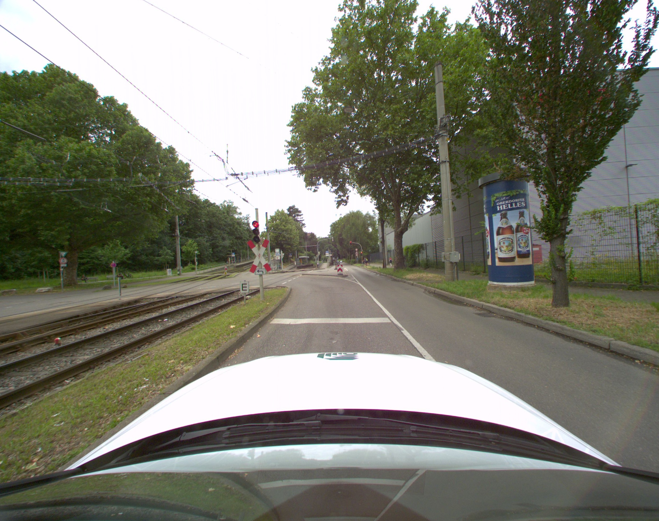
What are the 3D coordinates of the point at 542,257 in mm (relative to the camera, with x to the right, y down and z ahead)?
(13274, -91, 15687)

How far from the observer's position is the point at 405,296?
1017 cm

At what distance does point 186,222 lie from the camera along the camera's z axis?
62.1 m

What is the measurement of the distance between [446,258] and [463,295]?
12.9 feet

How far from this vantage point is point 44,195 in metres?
20.6

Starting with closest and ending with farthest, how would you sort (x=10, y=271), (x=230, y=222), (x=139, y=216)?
(x=139, y=216), (x=10, y=271), (x=230, y=222)

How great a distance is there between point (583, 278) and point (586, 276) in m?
0.36

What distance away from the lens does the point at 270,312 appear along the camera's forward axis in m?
6.67

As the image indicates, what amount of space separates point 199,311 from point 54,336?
3.69m

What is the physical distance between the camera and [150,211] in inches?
1107

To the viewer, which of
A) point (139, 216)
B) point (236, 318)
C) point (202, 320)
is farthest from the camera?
point (139, 216)

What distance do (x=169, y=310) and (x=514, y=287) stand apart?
13.0 m

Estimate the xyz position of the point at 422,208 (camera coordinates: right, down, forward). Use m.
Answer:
(7.48, -4.22, 20.90)

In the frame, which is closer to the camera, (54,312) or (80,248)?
(54,312)

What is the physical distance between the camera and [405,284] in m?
15.1

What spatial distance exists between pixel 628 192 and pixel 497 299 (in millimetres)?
17229

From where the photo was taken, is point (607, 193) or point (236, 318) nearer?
point (236, 318)

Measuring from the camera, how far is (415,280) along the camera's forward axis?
51.3 feet

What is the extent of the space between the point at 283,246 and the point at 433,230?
38.5 m

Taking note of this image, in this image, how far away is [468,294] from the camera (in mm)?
8784

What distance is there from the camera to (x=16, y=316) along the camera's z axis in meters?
9.73

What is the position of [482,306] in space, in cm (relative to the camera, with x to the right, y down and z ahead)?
(457, 143, 758)
